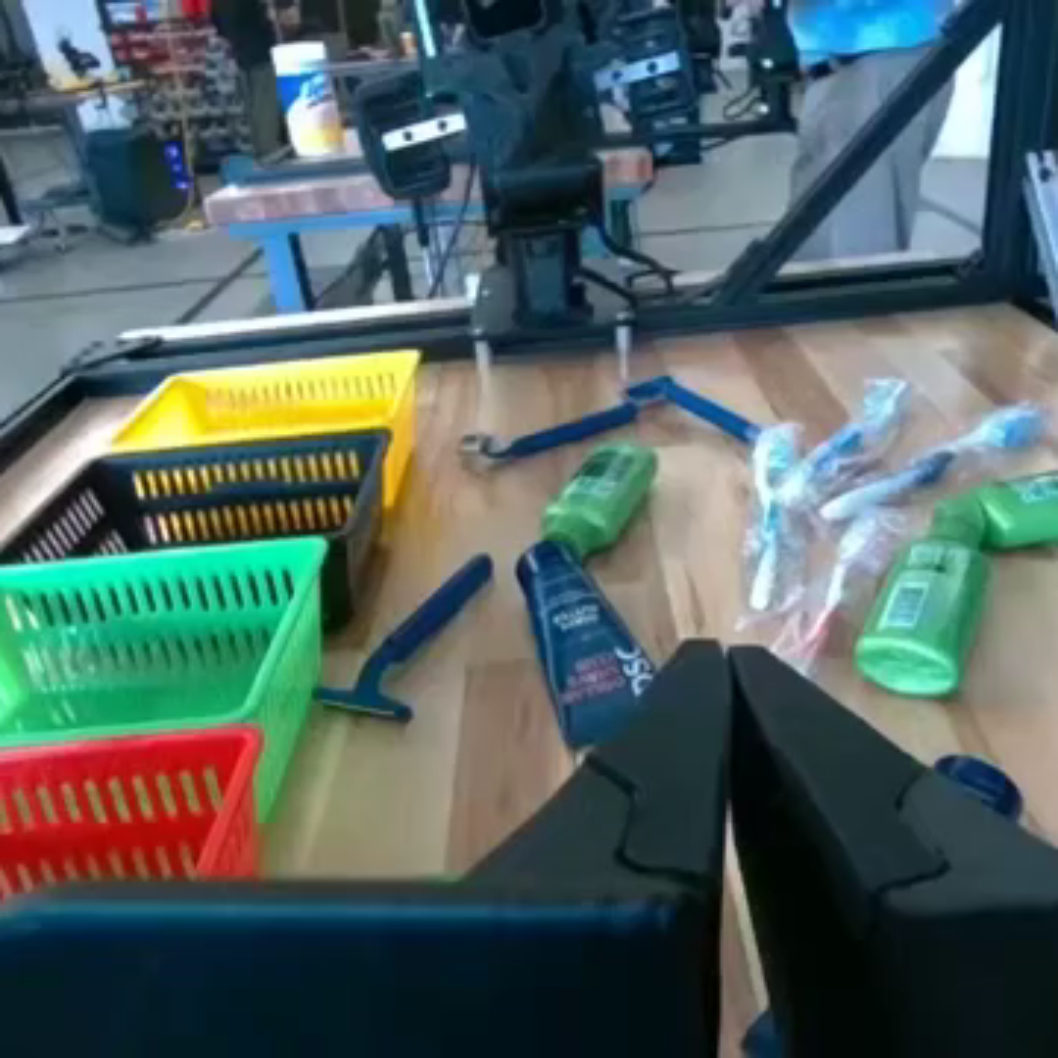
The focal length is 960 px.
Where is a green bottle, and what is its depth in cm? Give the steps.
Location: (927, 615)
Edge pixels: (891, 572), (981, 616)
Size in pixels = √((981 − 891)² + (616 − 572)²) = 100 px
Real size ≈ 3.8 cm
Depth = focal length × real size / size in pixels = 960 × 3.8 / 100 = 36.5 cm
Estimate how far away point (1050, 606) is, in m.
0.392
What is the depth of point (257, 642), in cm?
39.5
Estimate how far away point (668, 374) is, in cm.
67.5
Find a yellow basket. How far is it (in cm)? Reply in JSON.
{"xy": [339, 395], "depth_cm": 59.4}
